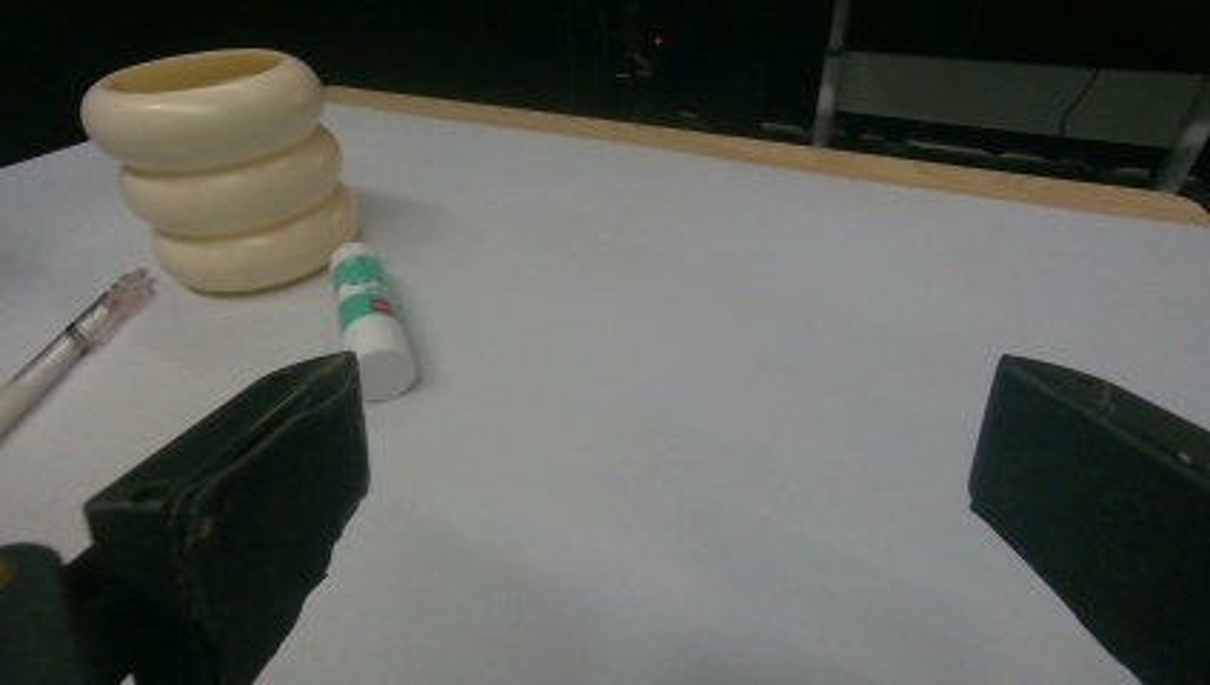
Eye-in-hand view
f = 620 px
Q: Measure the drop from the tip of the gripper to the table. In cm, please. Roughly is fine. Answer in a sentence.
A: The fingertips are 9 centimetres off the table.
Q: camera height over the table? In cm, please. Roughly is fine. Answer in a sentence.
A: The camera is 17 centimetres above the table.
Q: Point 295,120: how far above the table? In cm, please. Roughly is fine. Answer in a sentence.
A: Relative to the table, the height of point 295,120 is 8 centimetres.
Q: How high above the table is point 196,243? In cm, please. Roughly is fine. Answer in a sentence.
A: Relative to the table, the height of point 196,243 is 3 centimetres.
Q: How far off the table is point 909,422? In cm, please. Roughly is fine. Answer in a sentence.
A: Point 909,422 is 0 centimetres above the table.
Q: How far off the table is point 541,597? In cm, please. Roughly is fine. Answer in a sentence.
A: Relative to the table, the height of point 541,597 is 0 centimetres.
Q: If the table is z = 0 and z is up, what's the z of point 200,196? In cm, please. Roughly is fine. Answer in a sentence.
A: Point 200,196 is 6 centimetres above the table.
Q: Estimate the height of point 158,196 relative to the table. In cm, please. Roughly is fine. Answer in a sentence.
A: Point 158,196 is 6 centimetres above the table.
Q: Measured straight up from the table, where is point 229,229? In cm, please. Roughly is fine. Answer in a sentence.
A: Measured up from the table, point 229,229 is at 4 centimetres.
